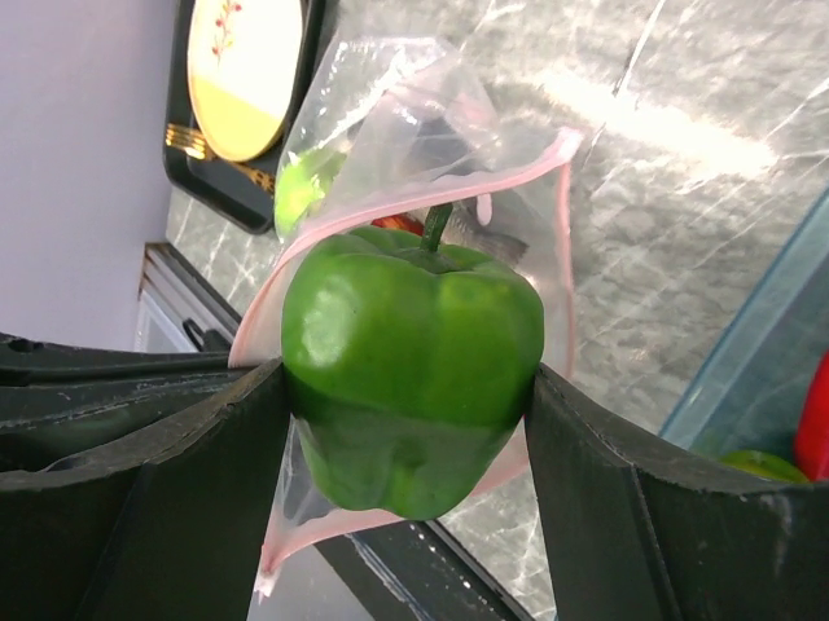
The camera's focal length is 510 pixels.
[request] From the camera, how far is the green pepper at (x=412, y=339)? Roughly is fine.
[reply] Approximately 12 cm
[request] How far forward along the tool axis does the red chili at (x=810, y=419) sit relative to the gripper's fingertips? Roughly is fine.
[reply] Approximately 3 cm
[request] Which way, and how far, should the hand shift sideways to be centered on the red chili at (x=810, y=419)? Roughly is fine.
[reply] Right by 18 cm
